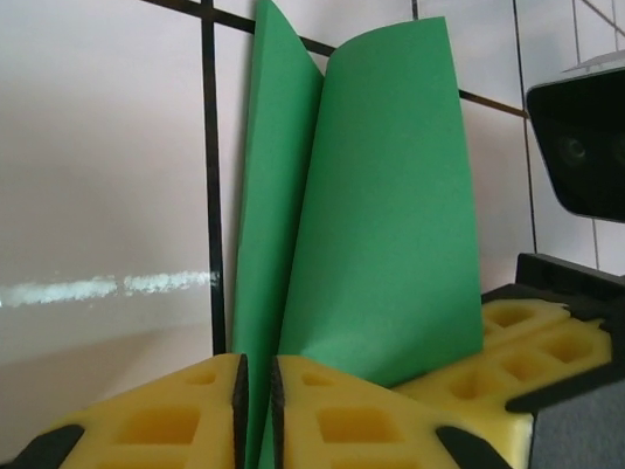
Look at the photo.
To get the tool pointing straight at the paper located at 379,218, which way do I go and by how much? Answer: Right 3.0 cm, then up 1.9 cm
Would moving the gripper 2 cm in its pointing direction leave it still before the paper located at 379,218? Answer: Yep
